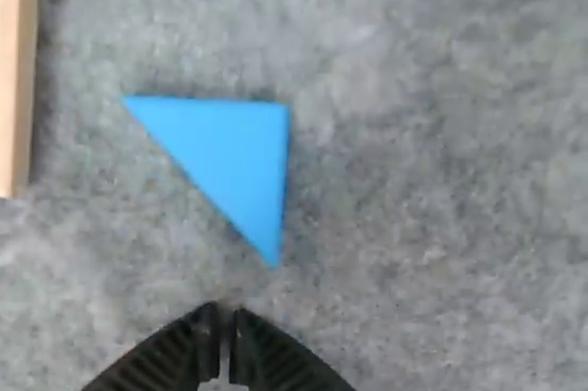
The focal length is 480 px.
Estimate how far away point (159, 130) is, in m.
0.098
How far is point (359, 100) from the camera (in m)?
0.105
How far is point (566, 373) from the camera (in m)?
0.127
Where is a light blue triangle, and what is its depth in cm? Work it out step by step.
Position in the image: (225, 164)
Endpoints: (196, 184), (284, 104)
Size in the image = sqrt((284 - 196)^2 + (184 - 104)^2) = 119 px
True size: about 2.4 cm
Depth = focal length * true size / size in the image = 480 * 2.4 / 119 = 9.7 cm
